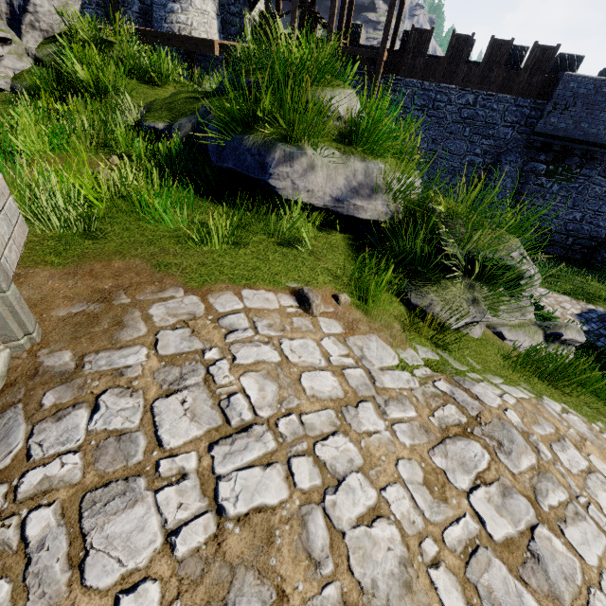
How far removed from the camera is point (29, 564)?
4.09 ft

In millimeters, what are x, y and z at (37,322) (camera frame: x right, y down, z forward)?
(-1947, 142, 2221)

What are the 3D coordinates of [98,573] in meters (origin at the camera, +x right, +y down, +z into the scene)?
(-0.84, 1.11, 1.25)

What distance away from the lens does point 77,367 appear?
1.96m

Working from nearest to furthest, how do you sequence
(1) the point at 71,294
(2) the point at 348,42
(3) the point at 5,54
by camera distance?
1. (1) the point at 71,294
2. (3) the point at 5,54
3. (2) the point at 348,42

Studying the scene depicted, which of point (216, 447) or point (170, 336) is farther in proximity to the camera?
point (170, 336)

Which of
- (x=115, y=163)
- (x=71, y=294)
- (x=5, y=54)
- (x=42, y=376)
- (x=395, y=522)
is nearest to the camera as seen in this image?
(x=395, y=522)

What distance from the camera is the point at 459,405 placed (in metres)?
2.56

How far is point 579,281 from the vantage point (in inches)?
528

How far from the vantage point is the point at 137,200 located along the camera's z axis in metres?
3.58

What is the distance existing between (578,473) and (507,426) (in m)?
0.64

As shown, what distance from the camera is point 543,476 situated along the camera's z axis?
7.23 feet

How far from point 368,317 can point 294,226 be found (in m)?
1.49

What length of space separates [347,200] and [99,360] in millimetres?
3389

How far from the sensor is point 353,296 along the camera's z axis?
3.49m

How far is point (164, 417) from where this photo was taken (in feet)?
5.89

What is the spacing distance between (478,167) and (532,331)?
1717 cm

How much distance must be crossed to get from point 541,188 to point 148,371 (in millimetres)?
23427

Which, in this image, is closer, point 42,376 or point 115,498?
point 115,498

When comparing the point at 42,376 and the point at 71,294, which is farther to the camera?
the point at 71,294

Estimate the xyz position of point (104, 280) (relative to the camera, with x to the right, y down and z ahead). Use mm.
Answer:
(-1726, -194, 2637)

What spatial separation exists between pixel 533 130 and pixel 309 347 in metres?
21.1

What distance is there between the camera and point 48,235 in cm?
299
